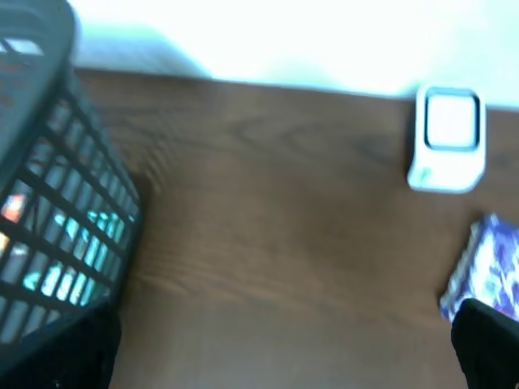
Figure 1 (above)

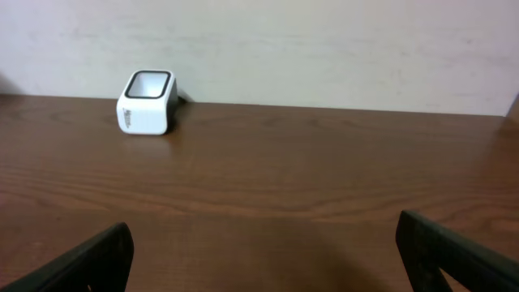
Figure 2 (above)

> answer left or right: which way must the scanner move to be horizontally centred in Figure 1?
left
